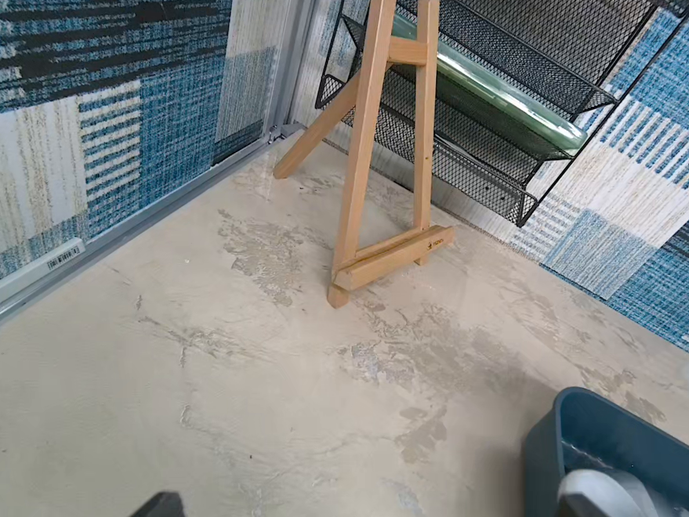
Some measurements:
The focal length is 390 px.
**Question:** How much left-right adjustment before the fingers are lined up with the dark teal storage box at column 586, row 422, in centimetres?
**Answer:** Right by 20.6 cm.

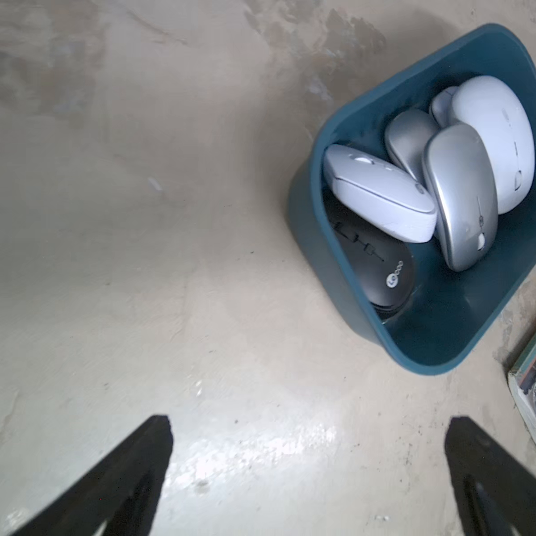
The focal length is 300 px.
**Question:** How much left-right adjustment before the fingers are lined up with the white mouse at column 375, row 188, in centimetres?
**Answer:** Right by 4.0 cm.

